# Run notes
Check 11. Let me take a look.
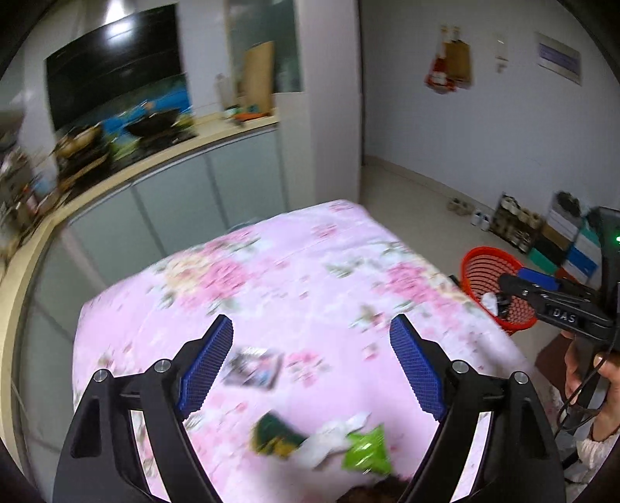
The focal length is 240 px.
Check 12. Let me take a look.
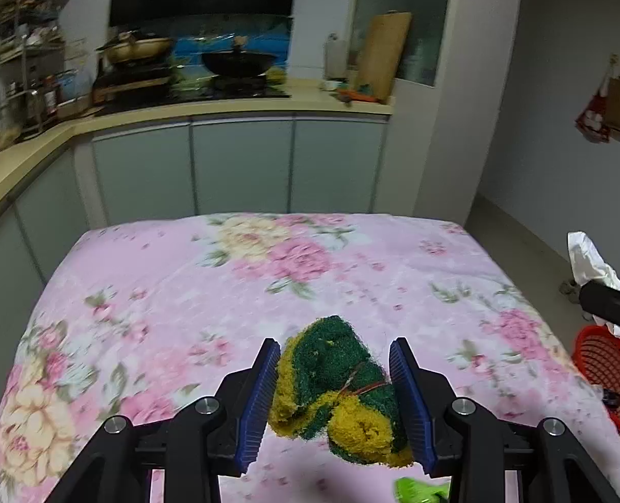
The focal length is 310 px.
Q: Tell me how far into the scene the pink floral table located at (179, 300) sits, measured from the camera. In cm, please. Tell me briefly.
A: Close to 32.7cm.
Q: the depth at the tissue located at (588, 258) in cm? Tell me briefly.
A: Depth: 12.8cm.
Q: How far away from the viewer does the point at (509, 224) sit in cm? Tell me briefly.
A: Approximately 210.5cm.
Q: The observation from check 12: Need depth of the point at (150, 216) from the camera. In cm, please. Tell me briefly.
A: That's 108.3cm.
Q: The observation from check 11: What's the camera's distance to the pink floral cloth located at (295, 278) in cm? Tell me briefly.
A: It's roughly 37.4cm from the lens.
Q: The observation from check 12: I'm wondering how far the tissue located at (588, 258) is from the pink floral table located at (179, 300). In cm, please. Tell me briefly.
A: Around 36.7cm.
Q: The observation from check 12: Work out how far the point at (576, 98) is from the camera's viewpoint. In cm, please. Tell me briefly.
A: About 131.4cm.
